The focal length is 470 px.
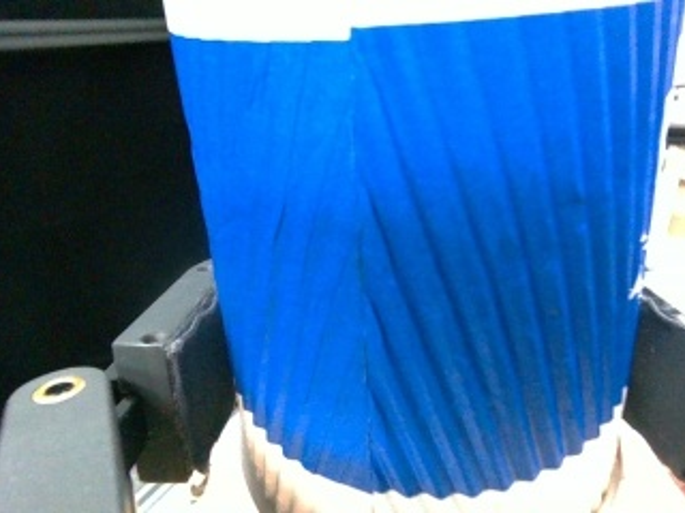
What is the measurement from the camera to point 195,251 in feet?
3.779

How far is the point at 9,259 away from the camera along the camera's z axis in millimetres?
837

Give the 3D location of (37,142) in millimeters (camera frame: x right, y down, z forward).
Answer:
(-524, -198, 842)

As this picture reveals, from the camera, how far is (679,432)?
68 millimetres

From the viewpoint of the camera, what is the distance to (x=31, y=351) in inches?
34.81

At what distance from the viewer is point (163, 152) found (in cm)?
103.7

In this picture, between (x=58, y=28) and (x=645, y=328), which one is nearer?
(x=645, y=328)

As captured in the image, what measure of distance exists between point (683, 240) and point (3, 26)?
158.0 centimetres

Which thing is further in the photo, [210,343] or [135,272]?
[135,272]

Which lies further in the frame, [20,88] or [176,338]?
[20,88]

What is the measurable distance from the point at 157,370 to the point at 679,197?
147.6 cm

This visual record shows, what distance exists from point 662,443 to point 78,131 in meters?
1.013

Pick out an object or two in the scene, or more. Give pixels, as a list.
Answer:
- cup (409, 246)

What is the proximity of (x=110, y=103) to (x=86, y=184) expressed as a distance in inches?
6.43

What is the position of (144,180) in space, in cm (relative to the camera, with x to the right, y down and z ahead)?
(-41.5, -16.1, 101.5)

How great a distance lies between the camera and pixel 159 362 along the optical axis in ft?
0.229

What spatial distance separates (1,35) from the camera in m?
0.761

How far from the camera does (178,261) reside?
111.4 centimetres
